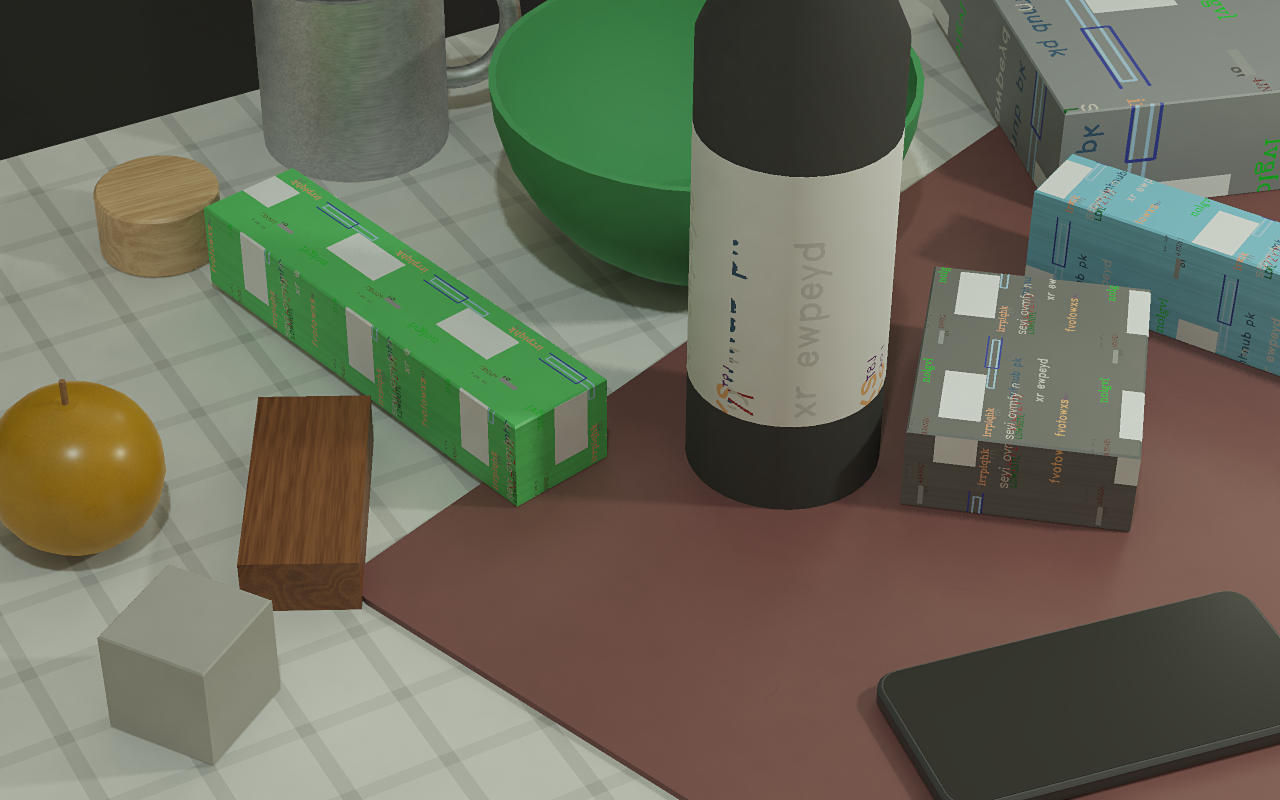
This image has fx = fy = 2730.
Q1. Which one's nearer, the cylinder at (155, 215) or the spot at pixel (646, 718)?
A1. the spot at pixel (646, 718)

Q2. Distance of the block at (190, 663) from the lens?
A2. 90.9 cm

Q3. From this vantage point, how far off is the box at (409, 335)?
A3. 105.9 cm

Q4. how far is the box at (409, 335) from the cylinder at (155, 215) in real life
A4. 15.3 cm

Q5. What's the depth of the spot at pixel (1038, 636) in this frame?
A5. 96.9 cm

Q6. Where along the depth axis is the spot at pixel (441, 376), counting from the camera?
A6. 103.9 cm

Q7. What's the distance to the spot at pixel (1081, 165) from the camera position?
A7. 114.1 cm

